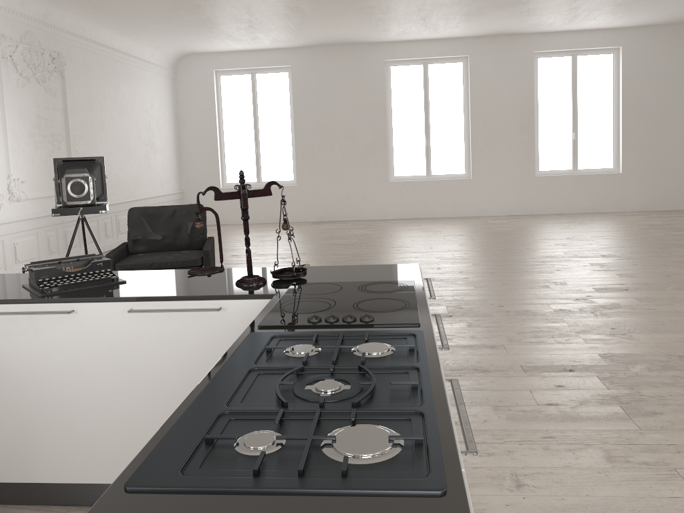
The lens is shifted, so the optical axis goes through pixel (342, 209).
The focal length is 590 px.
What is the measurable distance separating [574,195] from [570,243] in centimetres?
434

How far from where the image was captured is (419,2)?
9.45 meters

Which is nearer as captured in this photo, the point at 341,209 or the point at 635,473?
the point at 635,473

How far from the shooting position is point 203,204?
1340 cm

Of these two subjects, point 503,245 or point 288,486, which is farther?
point 503,245

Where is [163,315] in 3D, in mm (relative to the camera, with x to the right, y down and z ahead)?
(-709, 424, 2353)

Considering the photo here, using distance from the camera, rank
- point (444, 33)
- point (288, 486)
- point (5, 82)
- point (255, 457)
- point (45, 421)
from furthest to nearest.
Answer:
1. point (444, 33)
2. point (5, 82)
3. point (45, 421)
4. point (255, 457)
5. point (288, 486)

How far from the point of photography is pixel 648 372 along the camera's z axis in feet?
12.0

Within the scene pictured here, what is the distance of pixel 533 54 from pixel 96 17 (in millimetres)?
8503

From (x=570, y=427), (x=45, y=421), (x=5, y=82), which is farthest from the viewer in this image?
(x=5, y=82)

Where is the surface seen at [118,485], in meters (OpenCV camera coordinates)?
(-0.37, 0.45, 0.97)

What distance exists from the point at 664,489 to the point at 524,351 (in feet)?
5.63

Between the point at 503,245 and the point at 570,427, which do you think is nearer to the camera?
the point at 570,427

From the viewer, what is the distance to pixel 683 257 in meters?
7.26

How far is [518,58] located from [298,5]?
542cm

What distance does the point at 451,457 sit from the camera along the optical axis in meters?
1.02

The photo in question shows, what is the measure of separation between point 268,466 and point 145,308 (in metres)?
1.51

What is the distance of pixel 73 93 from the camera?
29.6 feet

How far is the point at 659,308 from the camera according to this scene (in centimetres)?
505

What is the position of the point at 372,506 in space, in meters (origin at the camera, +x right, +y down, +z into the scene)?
(0.05, 0.44, 0.88)

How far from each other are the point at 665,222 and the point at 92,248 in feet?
32.1

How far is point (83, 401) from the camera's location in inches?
95.3

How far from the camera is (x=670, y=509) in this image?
2276 millimetres
